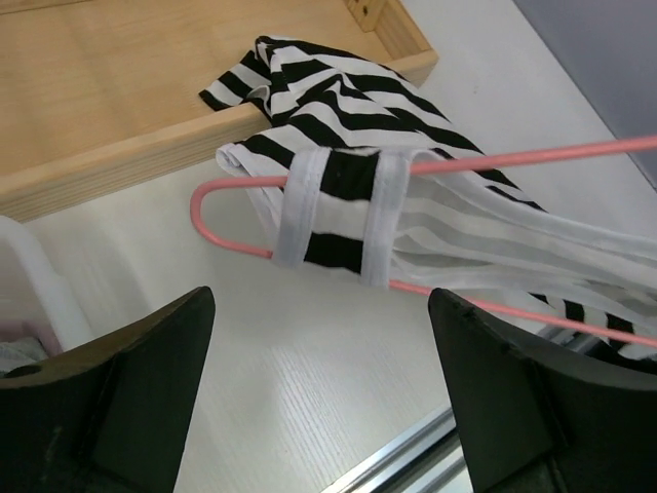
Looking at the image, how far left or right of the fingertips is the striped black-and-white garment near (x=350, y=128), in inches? right by 0.7 in
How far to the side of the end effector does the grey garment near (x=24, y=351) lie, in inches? left by 6.8 in
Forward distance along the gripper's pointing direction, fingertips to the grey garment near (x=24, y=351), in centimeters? 2.0 cm
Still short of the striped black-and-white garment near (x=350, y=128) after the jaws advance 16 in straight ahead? no
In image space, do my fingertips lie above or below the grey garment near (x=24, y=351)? above
